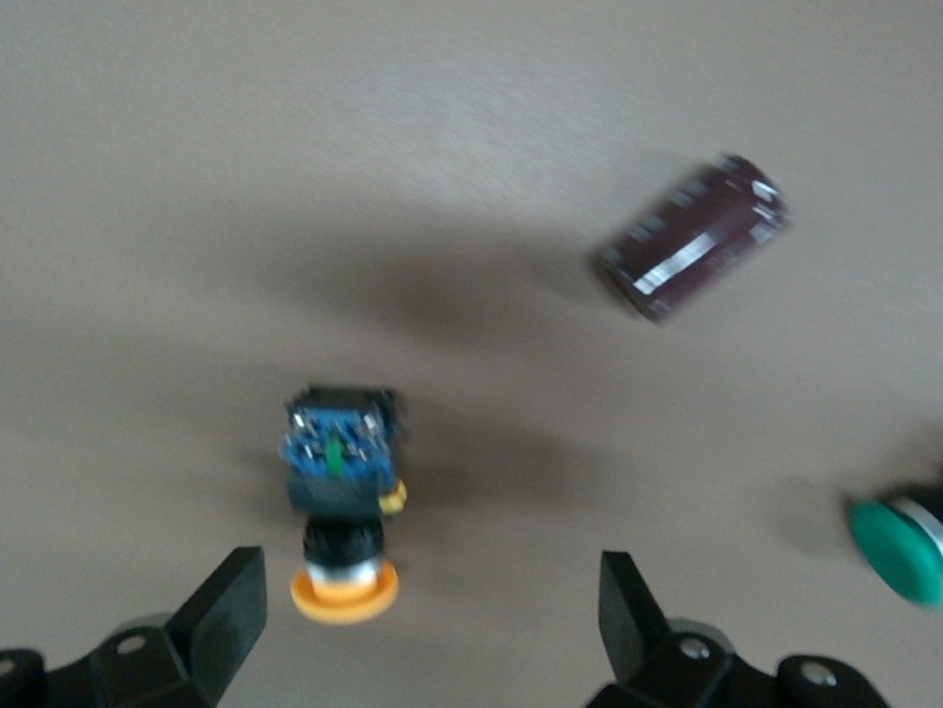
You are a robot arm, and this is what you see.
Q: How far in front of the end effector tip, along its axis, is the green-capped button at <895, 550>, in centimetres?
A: 3.6 centimetres more.
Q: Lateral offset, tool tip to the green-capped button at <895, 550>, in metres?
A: 0.162 metres to the right or so.
